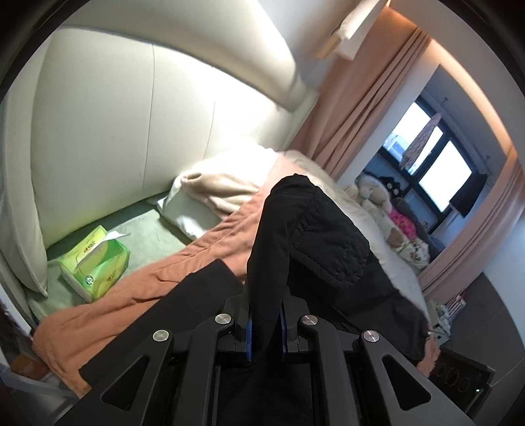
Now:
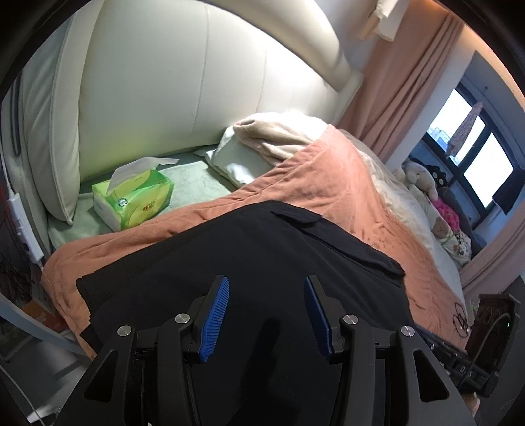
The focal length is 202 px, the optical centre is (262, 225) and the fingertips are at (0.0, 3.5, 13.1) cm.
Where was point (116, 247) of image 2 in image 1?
[91, 318]
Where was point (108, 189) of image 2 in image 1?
[75, 268]
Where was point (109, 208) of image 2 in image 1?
[78, 283]
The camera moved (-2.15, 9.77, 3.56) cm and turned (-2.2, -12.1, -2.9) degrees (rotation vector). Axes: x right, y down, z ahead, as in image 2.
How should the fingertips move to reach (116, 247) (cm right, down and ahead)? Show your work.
Match in image 1: (91, 318)
Lens distortion: too large to triangulate
Depth: about 23.4 cm
Right of the camera: about -21.0 cm
Down from the camera: about 3.3 cm
From the fingertips = (right, down, depth) - fingertips = (-21.0, 3.3, 23.4) - (0.0, 3.5, 13.1) = (-21.0, -0.2, 10.3) cm
Between the fingers? no
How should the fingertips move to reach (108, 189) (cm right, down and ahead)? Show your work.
Match in image 1: (75, 268)
Lens distortion: too large to triangulate
Depth: about 22.7 cm
Right of the camera: about -22.3 cm
Down from the camera: about -5.2 cm
From the fingertips = (right, down, depth) - fingertips = (-22.3, -5.2, 22.7) - (0.0, 3.5, 13.1) = (-22.3, -8.7, 9.6) cm
Between the fingers? no
